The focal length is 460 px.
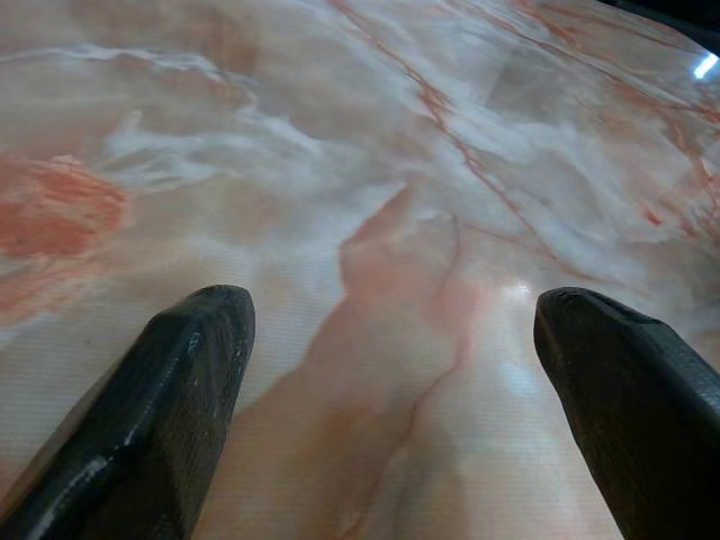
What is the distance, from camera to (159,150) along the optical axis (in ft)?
0.552

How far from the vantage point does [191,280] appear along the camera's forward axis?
0.438ft

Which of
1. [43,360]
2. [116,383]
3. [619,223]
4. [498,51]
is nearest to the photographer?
[116,383]

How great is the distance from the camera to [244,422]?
0.360 feet

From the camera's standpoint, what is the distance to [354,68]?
0.888 ft

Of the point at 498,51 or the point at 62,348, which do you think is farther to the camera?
the point at 498,51

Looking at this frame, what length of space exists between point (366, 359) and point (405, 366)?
0.040 feet

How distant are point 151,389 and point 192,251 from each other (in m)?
0.087

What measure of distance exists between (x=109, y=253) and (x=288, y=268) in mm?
52

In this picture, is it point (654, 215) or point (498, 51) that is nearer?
point (654, 215)

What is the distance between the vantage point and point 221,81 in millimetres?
215

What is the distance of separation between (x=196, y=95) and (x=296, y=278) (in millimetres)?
111

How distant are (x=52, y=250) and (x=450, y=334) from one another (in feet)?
0.394

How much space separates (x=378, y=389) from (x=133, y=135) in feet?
0.428

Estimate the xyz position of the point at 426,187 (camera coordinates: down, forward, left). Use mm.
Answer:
(-36, 205, -27)

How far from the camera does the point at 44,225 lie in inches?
5.16

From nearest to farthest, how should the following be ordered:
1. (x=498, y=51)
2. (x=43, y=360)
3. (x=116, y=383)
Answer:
(x=116, y=383) → (x=43, y=360) → (x=498, y=51)

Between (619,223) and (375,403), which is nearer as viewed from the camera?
(375,403)

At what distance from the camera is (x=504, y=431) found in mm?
130

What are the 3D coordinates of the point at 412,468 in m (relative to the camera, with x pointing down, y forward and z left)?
(0.051, 0.115, -0.012)

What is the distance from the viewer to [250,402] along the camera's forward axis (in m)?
0.114

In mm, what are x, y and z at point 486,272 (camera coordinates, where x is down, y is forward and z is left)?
(2, 176, -46)

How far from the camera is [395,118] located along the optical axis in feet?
0.792
